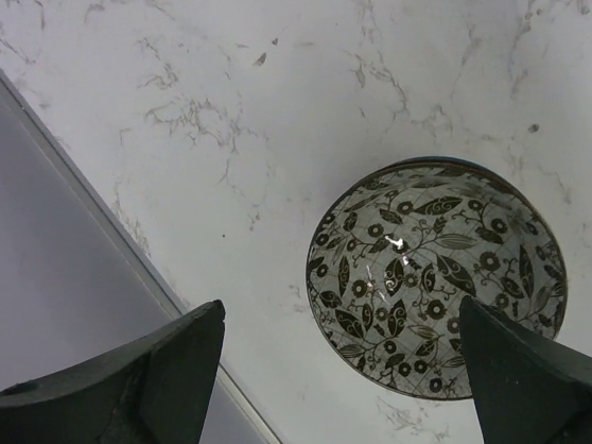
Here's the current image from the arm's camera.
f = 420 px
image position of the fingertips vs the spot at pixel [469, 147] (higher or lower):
lower
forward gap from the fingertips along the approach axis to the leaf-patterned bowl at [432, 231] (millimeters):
74
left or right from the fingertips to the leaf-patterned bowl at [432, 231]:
right
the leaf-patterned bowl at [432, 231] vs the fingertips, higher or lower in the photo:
higher
